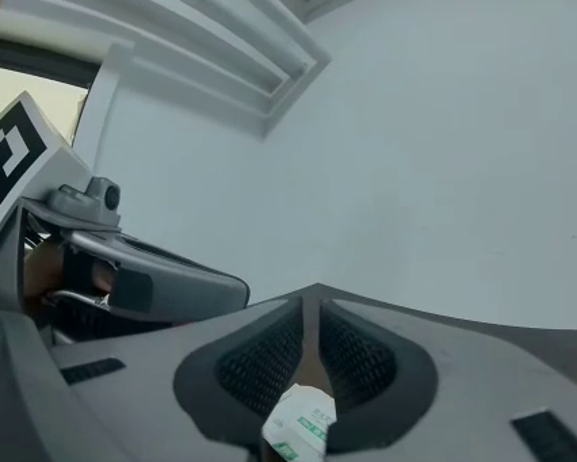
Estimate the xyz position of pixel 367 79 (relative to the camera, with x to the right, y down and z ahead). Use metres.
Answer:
(0.421, -0.806, 0.864)

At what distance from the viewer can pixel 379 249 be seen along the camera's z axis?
0.85 m

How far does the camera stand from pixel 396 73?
0.76 m

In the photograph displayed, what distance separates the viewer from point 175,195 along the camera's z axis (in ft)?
3.54

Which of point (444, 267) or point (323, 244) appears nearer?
point (444, 267)

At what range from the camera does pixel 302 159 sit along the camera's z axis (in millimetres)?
1160

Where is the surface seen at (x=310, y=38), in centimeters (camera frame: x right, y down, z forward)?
(11.1, -110.0, 86.7)

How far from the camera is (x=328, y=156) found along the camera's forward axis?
1037 mm

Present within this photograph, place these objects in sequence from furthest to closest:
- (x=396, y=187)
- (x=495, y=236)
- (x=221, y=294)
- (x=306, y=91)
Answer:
(x=306, y=91)
(x=396, y=187)
(x=495, y=236)
(x=221, y=294)

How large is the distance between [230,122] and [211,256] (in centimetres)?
89.3

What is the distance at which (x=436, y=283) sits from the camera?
2.278ft

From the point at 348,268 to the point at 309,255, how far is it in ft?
0.78

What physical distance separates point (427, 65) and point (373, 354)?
1180 mm

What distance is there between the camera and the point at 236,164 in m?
1.32

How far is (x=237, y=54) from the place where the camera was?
1.06 metres

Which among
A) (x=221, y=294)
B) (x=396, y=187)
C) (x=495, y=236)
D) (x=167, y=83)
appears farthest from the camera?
(x=167, y=83)

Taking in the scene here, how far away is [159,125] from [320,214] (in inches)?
40.31

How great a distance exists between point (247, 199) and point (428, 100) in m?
1.22

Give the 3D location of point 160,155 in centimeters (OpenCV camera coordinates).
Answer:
(-71.3, -39.3, 98.7)

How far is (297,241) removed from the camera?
1177mm

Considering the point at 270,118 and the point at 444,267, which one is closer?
the point at 444,267

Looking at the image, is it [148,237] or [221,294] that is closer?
[221,294]

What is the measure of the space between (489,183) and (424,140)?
0.32 metres
